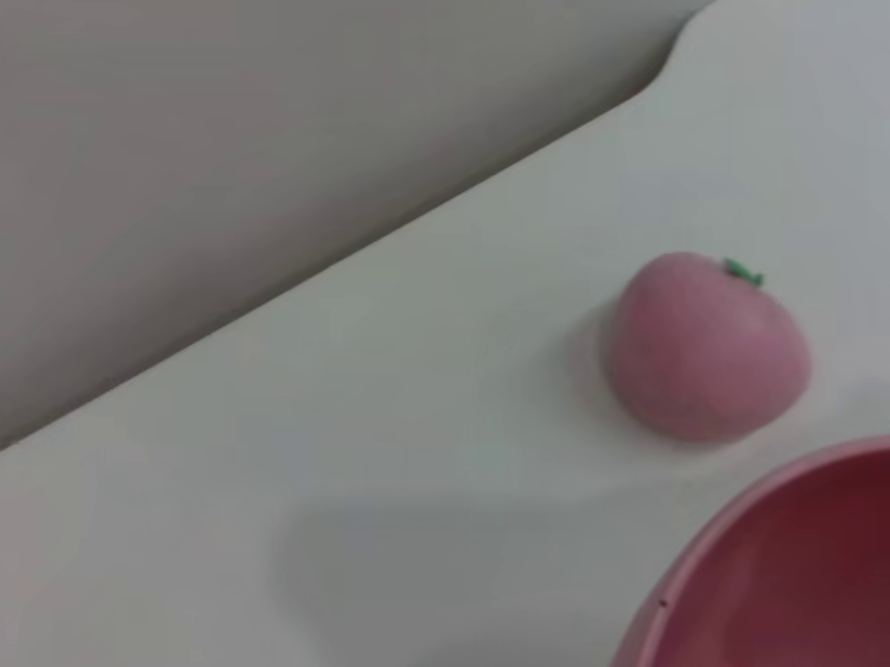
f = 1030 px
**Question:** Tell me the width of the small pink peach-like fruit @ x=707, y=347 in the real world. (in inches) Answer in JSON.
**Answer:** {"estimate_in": 2.4}

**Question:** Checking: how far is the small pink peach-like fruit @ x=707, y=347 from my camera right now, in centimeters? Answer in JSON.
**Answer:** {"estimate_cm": 32.7}

